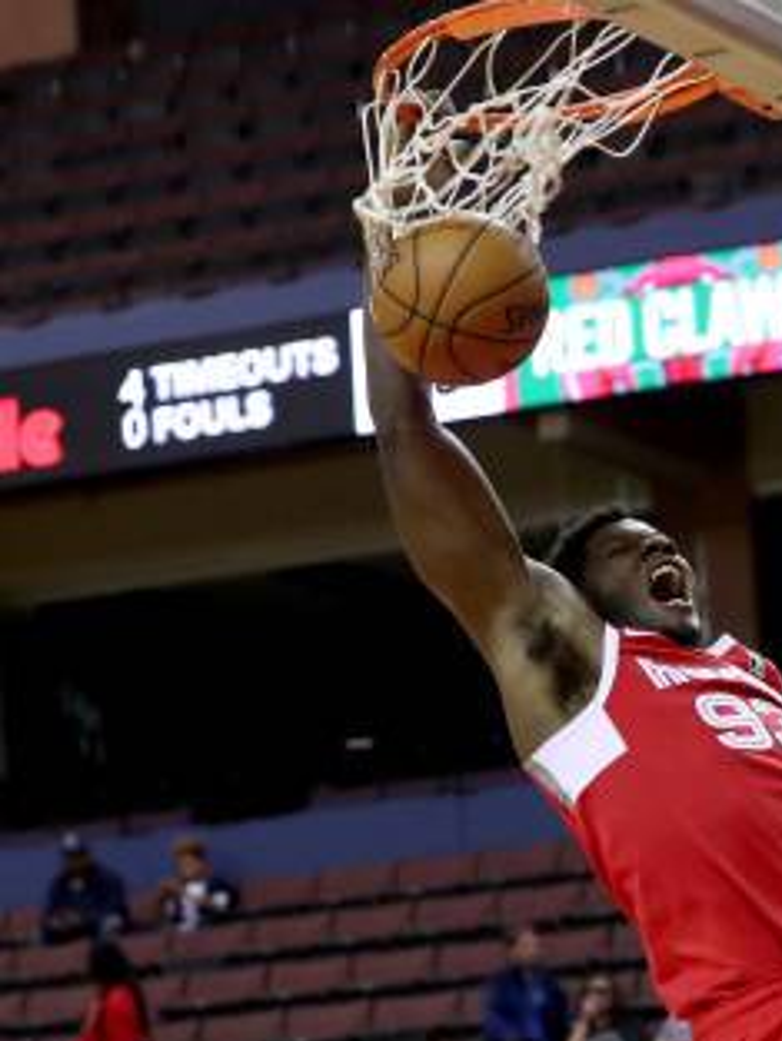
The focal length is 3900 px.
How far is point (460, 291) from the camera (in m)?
5.766
